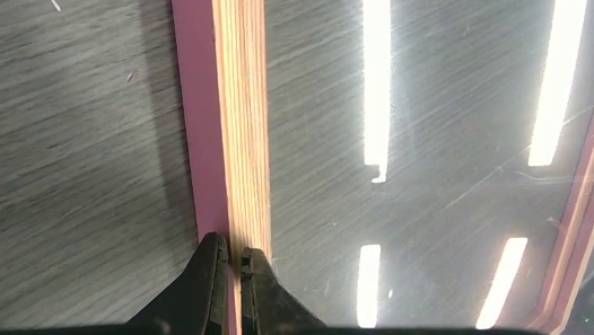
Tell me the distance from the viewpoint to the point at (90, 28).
Looks like 11.6 cm.
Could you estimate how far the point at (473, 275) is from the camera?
Its depth is about 32.3 cm.
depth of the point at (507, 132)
Looks like 28.7 cm.
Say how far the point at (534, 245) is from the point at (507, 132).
That's roughly 13.4 cm.
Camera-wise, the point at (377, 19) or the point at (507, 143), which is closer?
The point at (377, 19).
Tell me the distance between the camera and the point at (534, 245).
37.9 cm.
